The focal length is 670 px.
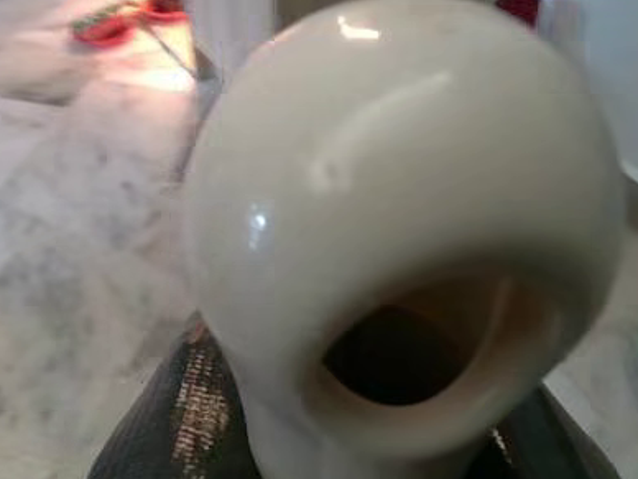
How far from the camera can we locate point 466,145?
0.187 ft

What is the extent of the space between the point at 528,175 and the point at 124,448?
0.145 ft

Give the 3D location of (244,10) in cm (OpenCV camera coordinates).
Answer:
(-12.4, -37.6, 111.6)

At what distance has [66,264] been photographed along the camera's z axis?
3.527 feet

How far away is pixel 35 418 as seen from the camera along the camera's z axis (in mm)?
872

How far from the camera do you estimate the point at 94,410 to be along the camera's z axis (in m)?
0.881

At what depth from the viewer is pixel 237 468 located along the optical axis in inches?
2.41

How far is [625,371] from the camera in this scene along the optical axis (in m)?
0.944

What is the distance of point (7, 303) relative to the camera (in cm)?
101.1

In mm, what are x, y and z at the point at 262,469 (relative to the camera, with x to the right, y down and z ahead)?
(-5, 22, 63)

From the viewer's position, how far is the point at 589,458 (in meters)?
0.072

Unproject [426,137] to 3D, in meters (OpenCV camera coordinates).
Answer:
(0.009, -0.008, 0.057)

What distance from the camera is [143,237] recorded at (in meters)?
1.121
